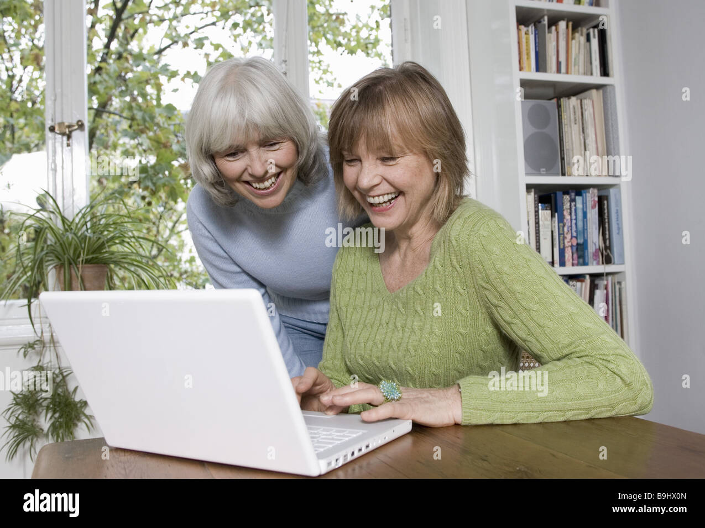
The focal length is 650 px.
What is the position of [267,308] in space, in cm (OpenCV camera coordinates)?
(-23, 12, 179)

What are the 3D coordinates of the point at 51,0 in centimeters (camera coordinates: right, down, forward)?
(-131, -115, 284)

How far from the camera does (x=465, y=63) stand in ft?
9.68

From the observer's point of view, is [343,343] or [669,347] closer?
[343,343]

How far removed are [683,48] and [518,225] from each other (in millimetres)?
909

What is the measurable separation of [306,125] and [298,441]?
38.1 inches

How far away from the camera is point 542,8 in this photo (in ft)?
8.93

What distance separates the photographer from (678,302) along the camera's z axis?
102 inches

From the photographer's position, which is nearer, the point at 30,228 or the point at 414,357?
the point at 414,357

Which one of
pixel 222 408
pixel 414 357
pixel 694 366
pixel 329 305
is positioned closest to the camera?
pixel 222 408

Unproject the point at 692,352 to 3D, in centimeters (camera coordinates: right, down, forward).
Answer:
(132, 34, 252)

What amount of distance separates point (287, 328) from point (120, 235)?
3.18 ft

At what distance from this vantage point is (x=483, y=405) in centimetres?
98

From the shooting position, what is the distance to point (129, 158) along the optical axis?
298cm

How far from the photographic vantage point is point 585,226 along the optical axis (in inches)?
110

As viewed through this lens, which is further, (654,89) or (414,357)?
(654,89)

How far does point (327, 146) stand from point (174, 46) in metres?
1.68

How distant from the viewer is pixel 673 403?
104 inches

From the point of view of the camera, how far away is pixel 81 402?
8.20 ft

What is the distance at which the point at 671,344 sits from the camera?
2.63 metres

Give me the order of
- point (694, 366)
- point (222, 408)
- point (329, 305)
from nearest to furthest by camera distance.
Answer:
point (222, 408) → point (329, 305) → point (694, 366)

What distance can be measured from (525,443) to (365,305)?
60 centimetres

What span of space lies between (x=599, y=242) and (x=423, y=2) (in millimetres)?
1425
